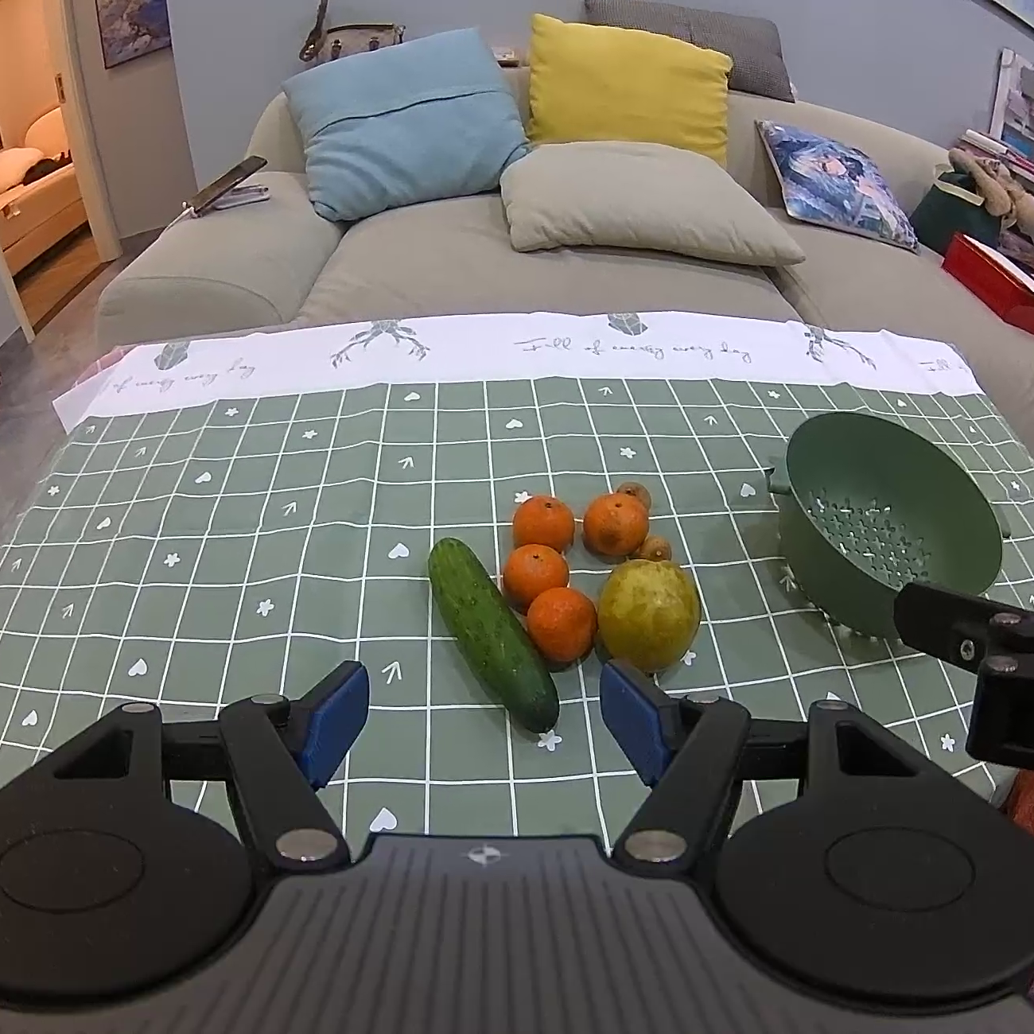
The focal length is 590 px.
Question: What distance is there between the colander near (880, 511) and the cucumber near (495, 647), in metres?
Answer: 0.371 m.

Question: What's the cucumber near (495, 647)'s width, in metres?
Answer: 0.039 m.

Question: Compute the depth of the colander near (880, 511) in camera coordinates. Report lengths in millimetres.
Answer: 443 mm.

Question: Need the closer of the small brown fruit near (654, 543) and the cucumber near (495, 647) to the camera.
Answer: The cucumber.

